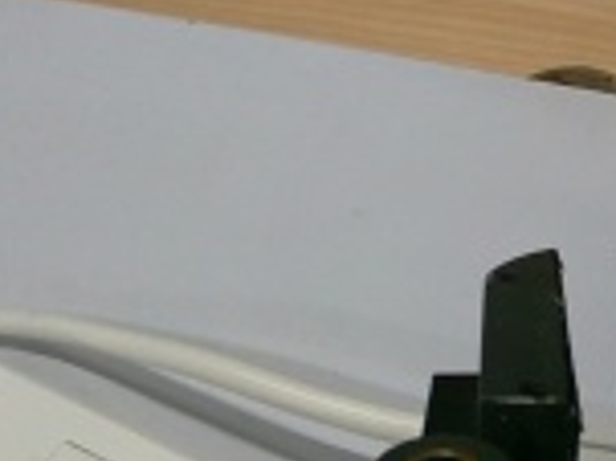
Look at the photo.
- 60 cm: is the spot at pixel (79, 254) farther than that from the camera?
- no
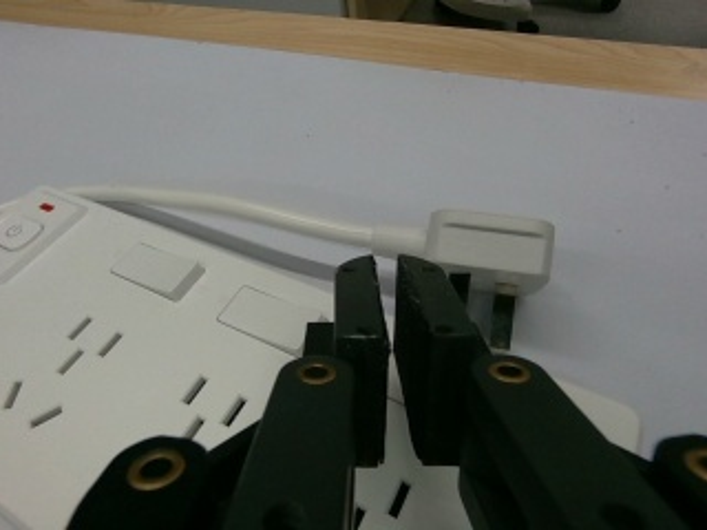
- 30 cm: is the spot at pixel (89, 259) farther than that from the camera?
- no
